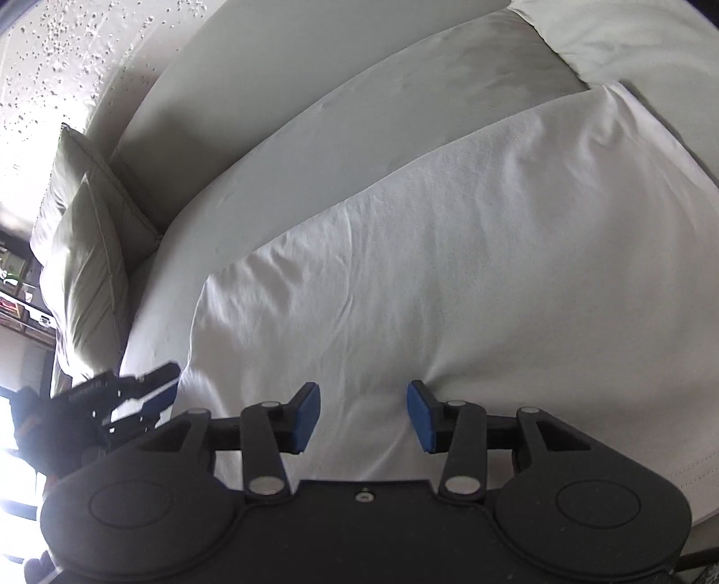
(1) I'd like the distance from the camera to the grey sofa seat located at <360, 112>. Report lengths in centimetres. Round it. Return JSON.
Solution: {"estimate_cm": 32}
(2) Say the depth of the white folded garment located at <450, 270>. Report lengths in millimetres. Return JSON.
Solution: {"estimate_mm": 174}
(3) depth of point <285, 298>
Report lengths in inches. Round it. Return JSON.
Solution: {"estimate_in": 10}
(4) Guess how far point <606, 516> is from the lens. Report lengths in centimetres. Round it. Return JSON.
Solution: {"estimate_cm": 4}
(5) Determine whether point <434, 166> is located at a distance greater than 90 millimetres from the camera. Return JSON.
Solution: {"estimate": true}
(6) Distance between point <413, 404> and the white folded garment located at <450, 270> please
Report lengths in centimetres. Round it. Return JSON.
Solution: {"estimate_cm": 9}
